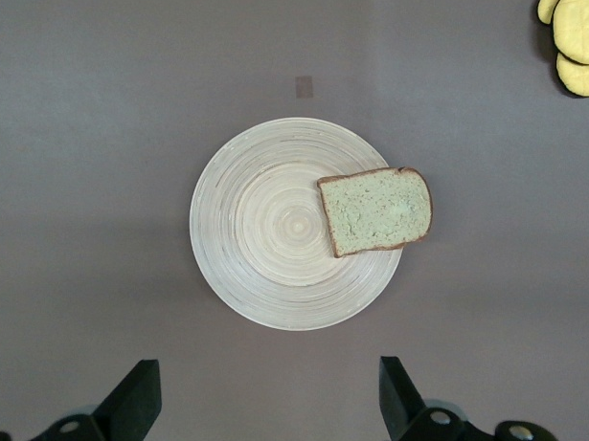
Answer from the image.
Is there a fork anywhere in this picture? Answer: No, there is no fork in view.
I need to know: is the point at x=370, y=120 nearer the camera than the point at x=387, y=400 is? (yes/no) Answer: No
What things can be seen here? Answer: A round plate, a slice of bread, part of something yellow with dark edges, and two black gripper fingers are in view on a grey surface.
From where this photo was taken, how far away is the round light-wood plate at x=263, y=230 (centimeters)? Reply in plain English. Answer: The round light-wood plate at x=263, y=230 sits about 54.5 cm away.
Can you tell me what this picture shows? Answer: Looking down at a grey surface, it shows a slice of bread resting partly over the right edge of a round pale plate, with black gripper fingers at the bottom and something yellow in the top right corner.
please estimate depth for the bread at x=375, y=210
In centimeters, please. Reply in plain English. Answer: Around 49.8 cm.
